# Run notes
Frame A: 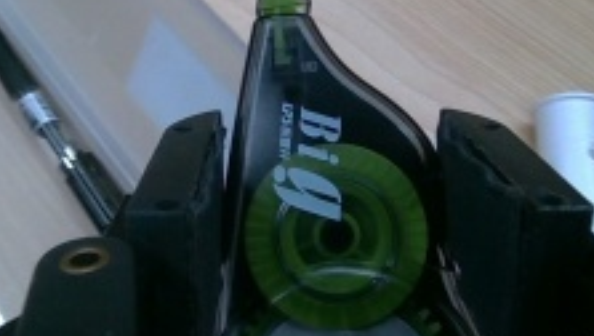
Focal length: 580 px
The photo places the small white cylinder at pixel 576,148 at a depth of 20.2 cm.
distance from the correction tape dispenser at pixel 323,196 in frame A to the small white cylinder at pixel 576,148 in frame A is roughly 14.8 cm
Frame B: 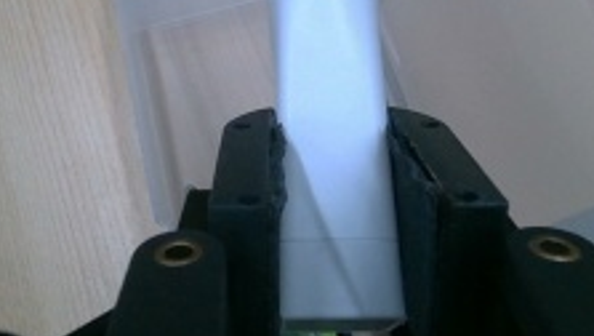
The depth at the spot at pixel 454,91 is 18.7 cm.
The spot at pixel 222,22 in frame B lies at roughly 19.6 cm from the camera.
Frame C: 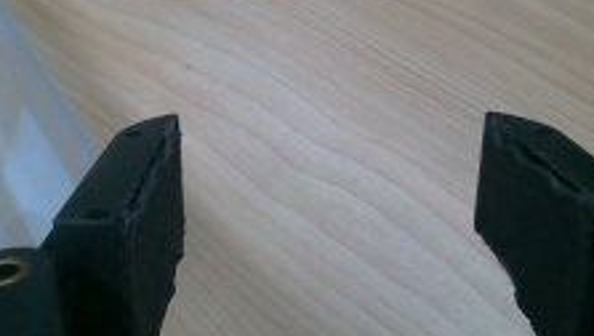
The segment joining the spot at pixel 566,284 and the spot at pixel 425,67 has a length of 18.8 cm.
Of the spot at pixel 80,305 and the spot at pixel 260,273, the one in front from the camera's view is the spot at pixel 80,305.
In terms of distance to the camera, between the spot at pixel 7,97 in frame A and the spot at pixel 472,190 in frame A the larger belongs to the spot at pixel 7,97 in frame A.
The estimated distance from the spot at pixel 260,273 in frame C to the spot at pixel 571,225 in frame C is 14.2 cm.
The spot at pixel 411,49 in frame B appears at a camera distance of 19.2 cm.
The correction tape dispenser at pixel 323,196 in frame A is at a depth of 8.7 cm.
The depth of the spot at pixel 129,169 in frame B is 18.1 cm.
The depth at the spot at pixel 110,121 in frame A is 22.7 cm.
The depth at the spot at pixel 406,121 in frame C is 24.2 cm.
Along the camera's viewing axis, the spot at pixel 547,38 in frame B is 19.2 cm out.
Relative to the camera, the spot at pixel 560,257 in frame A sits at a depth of 7.1 cm.
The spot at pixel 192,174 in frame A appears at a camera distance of 7.9 cm.
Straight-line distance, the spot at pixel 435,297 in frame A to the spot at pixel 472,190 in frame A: 1.7 cm.
